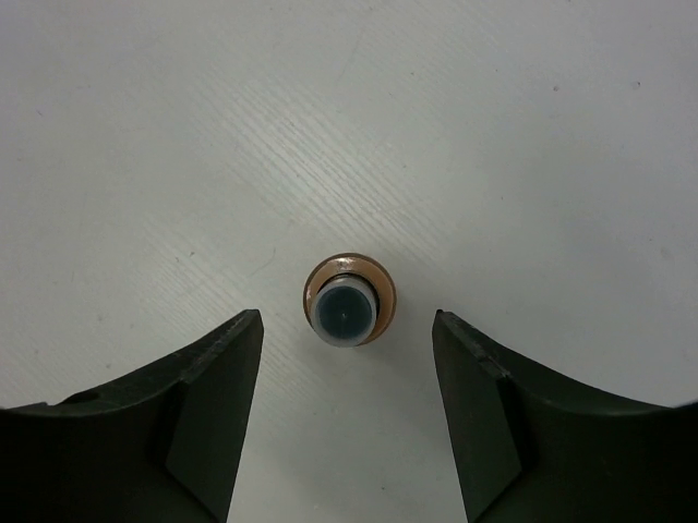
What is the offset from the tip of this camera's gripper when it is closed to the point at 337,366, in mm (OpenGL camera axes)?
(-4, -33, -67)

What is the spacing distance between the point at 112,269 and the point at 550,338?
224mm

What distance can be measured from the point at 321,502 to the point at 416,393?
0.074 m

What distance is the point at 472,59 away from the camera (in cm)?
21.1

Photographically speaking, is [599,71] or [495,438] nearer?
[495,438]

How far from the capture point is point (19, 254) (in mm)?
223

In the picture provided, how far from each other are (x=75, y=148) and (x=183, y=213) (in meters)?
0.067

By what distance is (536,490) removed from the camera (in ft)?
0.224

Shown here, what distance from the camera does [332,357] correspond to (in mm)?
216

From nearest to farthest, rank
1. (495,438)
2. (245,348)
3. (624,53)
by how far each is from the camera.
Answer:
(495,438) < (245,348) < (624,53)

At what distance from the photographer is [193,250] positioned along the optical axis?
0.717 feet

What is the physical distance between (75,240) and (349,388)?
0.527 feet

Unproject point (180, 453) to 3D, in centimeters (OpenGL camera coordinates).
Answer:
(-3.1, -3.7, -8.1)

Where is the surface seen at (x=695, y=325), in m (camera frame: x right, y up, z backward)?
(0.171, -0.032, -0.208)

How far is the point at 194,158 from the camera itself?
0.218m

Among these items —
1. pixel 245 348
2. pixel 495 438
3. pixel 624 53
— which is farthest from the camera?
pixel 624 53

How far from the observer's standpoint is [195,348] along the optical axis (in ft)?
0.347

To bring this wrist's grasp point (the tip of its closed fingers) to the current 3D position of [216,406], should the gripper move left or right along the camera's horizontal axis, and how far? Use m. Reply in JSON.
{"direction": "left", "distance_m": 0.031}

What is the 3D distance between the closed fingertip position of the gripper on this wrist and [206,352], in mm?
57

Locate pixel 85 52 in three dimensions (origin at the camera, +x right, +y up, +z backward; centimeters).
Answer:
(-13.4, 10.7, -22.0)

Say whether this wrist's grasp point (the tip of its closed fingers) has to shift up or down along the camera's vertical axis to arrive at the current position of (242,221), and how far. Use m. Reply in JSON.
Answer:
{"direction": "up", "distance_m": 0.040}

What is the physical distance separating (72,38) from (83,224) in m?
0.097

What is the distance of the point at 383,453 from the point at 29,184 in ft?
0.753

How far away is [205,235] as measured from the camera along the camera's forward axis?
0.218 metres

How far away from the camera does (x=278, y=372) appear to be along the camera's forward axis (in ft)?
0.712
